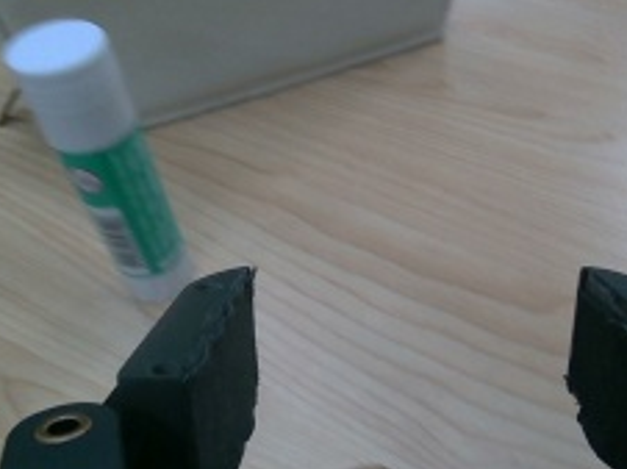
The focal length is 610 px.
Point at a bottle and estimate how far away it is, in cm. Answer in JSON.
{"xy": [56, 56], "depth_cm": 15.2}
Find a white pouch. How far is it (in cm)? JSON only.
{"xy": [234, 18], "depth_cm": 25.4}
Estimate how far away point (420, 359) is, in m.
0.203
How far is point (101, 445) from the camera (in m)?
0.064
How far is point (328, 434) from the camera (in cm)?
18.8
